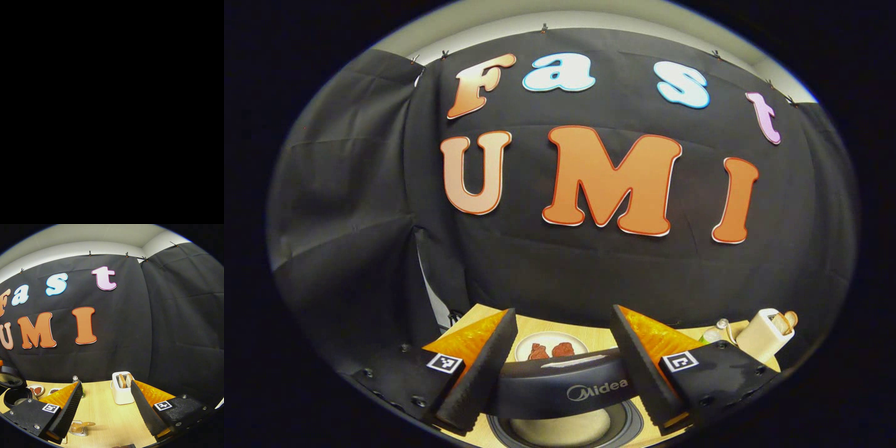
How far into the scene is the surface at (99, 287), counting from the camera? 72.0 cm
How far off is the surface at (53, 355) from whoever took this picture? 72.0 cm
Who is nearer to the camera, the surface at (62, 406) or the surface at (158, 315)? the surface at (62, 406)
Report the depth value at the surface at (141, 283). 79.9 cm
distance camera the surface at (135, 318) 82.5 cm
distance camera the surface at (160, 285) 69.8 cm
